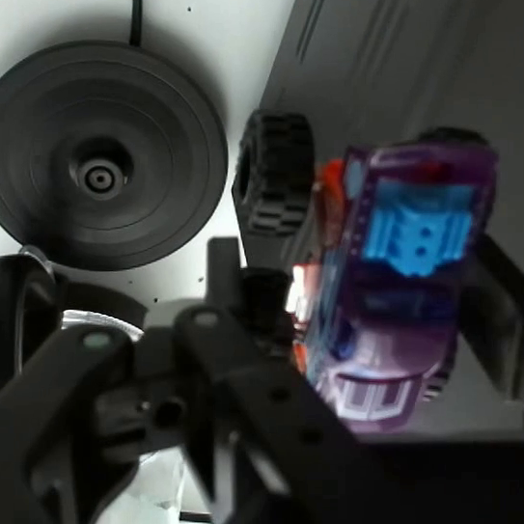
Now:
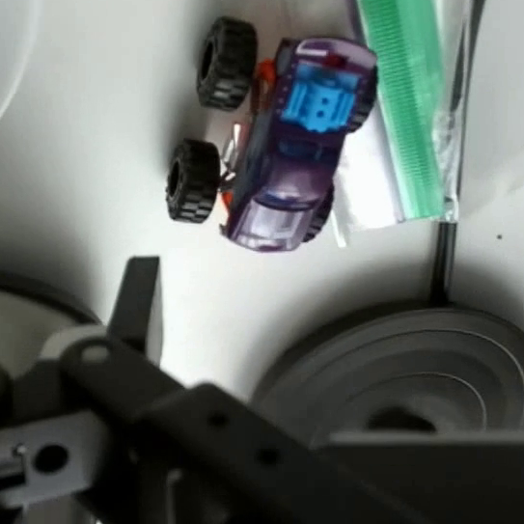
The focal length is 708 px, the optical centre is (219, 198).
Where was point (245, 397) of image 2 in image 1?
out of view
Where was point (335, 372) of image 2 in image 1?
[48, 81]
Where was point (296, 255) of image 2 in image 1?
out of view
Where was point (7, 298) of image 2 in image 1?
out of view
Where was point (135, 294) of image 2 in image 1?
on the gripper
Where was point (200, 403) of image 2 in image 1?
on the gripper
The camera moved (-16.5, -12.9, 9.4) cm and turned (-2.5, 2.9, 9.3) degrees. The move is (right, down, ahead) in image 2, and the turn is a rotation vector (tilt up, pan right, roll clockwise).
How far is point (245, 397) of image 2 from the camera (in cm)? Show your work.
In image 1: out of view, so can't triangulate
Estimated depth ≈ 28.9 cm
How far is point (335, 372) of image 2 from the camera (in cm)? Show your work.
In image 1: (48, 81)
Lens distortion: small
With the camera's turn undone = (48, 81) rotated by (2.5, -2.9, -9.3) degrees = (-11, 80)
Parallax in x = -11 - 335 = -346 px
Pixels from centre = -11 - 219 = -230 px
Depth = (focal length * move right - pixels from centre * move ahead) / parallax = (708 * (-16.5) - (-230) * 9.4) / (-346) = (-11682 - (-2162)) / (-346) = -9520 / (-346) = 27.5 cm
